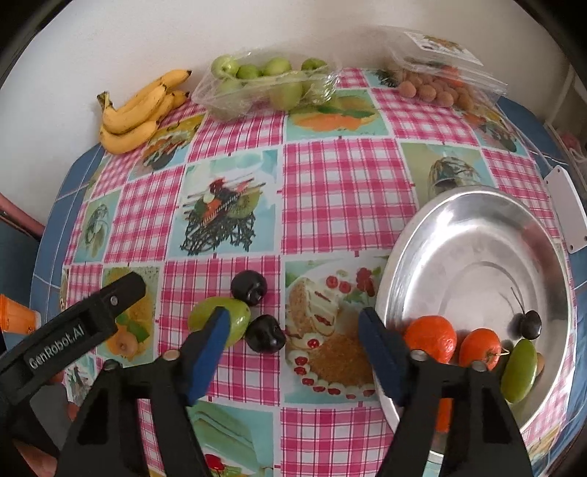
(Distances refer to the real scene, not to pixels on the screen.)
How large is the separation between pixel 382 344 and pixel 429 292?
0.10m

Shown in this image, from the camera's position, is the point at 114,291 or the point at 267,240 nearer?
the point at 114,291

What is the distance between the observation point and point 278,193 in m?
0.20

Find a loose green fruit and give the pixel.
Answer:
(205, 315)

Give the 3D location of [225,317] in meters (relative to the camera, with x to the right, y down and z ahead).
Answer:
(-0.034, 0.033, 0.107)

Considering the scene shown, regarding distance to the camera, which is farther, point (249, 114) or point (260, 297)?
point (249, 114)

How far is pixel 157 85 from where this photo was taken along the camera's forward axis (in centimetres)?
24.9

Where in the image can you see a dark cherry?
(531, 325)

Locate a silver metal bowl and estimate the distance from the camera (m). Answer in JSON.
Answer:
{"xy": [477, 235], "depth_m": 0.153}

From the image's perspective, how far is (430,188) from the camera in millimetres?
178

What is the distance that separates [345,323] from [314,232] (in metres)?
0.08

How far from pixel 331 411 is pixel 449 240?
6.56 inches

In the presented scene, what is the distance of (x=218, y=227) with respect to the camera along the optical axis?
0.20 meters

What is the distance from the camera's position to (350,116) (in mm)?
221

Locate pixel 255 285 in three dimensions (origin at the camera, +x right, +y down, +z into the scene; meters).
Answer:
(-0.026, 0.024, 0.159)

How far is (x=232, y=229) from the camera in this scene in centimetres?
20.0

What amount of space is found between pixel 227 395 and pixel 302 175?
20.6 cm

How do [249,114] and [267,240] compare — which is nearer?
[267,240]

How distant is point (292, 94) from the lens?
21.0cm

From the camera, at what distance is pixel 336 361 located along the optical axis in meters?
0.15
